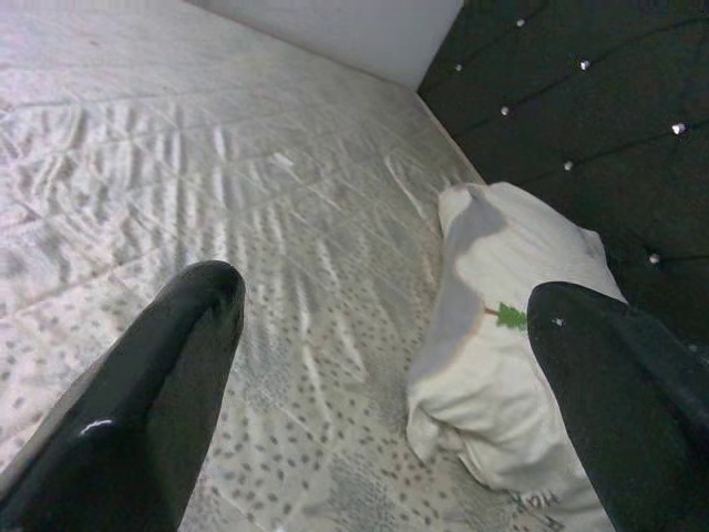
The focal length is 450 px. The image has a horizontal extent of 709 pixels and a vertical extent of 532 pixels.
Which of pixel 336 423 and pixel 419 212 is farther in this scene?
pixel 419 212

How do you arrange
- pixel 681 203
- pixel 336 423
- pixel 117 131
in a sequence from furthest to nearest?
pixel 681 203 > pixel 117 131 > pixel 336 423

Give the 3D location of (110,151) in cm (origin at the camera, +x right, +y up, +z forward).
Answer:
(-32.8, 15.3, 58.6)

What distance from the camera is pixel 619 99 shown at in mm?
897

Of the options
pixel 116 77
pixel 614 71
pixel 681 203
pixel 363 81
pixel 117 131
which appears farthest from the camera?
pixel 363 81

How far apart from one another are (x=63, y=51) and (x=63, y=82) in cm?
9.3

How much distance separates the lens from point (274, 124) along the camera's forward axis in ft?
2.782

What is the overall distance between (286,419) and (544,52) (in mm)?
1028

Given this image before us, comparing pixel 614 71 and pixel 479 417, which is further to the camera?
pixel 614 71

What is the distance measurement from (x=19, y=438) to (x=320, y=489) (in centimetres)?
24.1

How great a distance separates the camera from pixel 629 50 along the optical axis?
892 mm

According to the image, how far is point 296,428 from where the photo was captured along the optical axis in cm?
43.6

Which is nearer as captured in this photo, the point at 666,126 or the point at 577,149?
the point at 666,126

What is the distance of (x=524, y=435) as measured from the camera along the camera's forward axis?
454 mm

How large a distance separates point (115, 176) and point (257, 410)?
350mm

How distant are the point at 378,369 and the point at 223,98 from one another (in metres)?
0.588

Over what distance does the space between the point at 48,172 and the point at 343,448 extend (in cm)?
45.6

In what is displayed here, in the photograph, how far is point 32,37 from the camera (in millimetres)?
682

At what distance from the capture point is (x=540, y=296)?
10.0cm

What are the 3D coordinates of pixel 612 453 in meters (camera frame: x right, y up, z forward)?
(0.042, -0.031, 0.075)

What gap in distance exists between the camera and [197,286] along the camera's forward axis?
0.278 ft

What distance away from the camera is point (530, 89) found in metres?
1.071

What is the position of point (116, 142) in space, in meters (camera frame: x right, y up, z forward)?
(-0.329, 0.170, 0.604)
